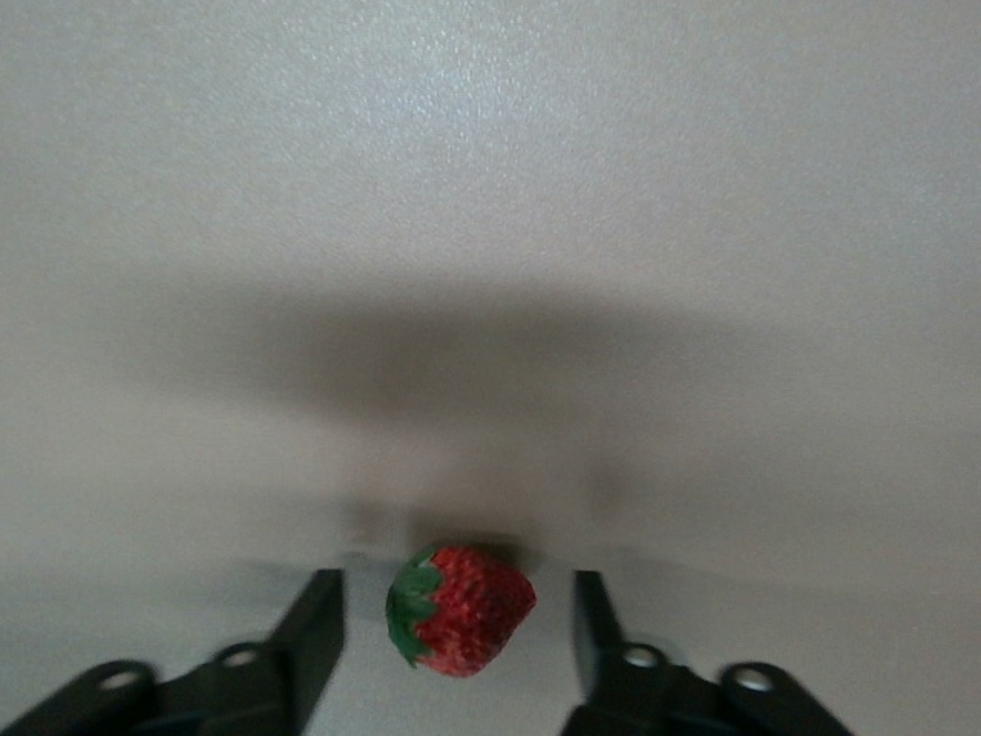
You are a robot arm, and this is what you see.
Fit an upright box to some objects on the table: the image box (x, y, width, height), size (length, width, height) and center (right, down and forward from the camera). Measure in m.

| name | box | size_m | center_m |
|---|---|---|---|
| red strawberry | [386, 546, 150, 132] | [0.032, 0.026, 0.029] | [-0.009, 0.055, 0.148] |

